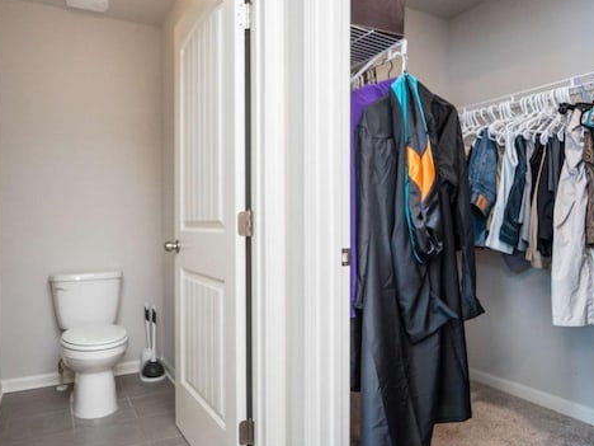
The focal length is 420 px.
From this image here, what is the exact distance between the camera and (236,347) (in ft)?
4.74

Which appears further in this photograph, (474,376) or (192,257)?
(474,376)

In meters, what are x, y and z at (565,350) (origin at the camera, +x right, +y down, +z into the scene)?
(1.43, 0.68, 2.28)

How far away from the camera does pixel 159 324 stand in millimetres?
2941

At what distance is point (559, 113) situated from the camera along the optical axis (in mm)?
2052

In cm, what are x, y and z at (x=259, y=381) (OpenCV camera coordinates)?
(-12, 52, 137)

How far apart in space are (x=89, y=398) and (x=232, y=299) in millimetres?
1311

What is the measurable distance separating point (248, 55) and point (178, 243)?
3.03ft

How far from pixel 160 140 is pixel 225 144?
5.31 ft

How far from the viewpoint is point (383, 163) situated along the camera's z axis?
148cm

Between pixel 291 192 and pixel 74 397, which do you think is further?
pixel 74 397

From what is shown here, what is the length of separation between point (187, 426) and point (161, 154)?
1.81m

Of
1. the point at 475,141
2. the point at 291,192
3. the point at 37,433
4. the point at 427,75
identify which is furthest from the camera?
the point at 427,75

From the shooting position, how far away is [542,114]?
2.12 m

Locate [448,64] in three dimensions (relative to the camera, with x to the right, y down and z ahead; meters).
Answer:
(1.04, -1.09, 2.91)

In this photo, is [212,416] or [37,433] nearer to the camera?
[212,416]

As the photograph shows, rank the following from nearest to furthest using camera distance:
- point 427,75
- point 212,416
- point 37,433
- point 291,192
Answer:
point 291,192 < point 212,416 < point 37,433 < point 427,75

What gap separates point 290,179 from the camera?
1350 millimetres

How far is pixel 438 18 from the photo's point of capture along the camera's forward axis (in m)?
2.86

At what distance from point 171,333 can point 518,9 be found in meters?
2.90

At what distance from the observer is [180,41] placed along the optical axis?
6.55 ft

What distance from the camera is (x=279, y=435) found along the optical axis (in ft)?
4.42

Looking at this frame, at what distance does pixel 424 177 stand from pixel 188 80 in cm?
114
